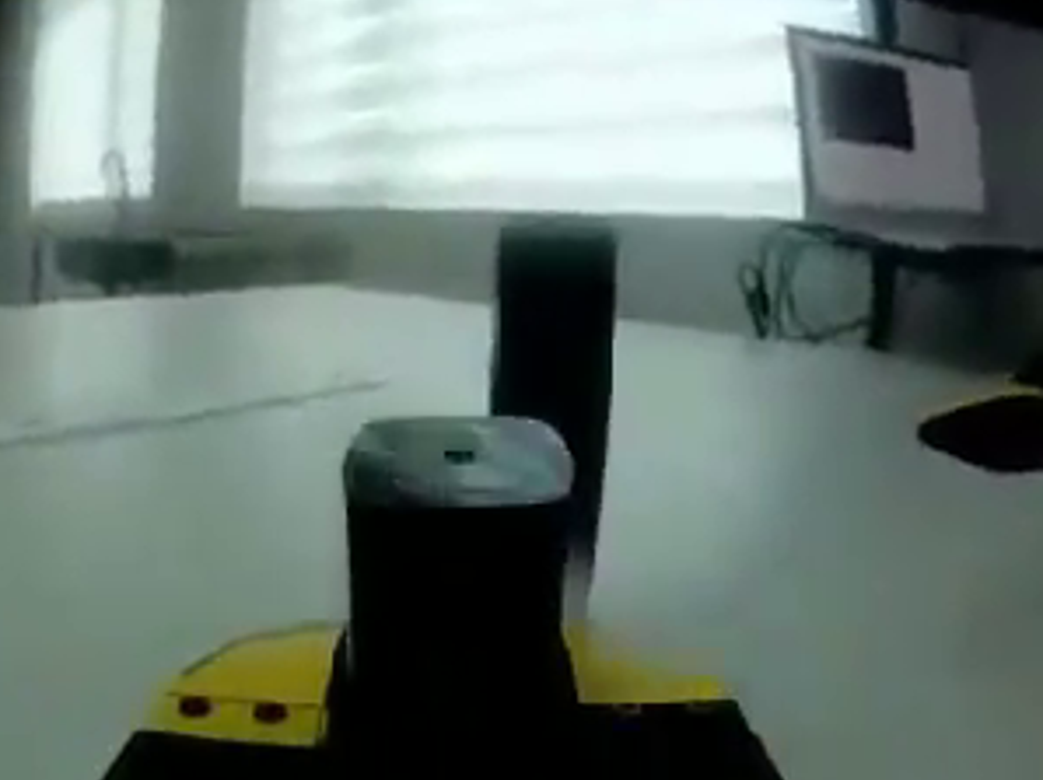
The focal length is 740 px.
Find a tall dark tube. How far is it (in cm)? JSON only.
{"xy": [554, 267], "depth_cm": 17.3}
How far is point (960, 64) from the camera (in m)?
0.830
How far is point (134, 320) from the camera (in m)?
0.884
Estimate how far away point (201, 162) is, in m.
2.393
